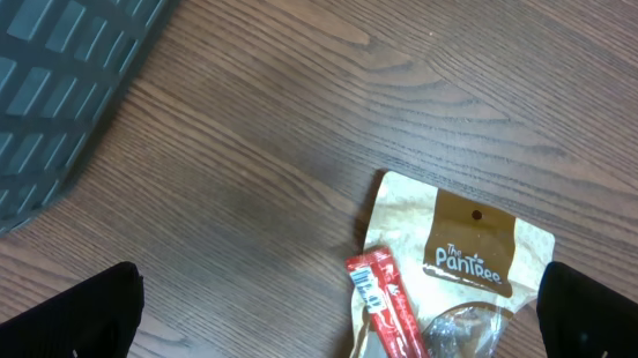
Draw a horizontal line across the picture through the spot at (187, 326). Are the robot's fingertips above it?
Yes.

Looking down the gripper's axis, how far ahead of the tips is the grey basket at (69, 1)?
Approximately 0.114 m.

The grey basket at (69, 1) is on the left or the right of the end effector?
Left, that's it.

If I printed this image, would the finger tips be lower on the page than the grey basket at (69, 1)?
Yes.

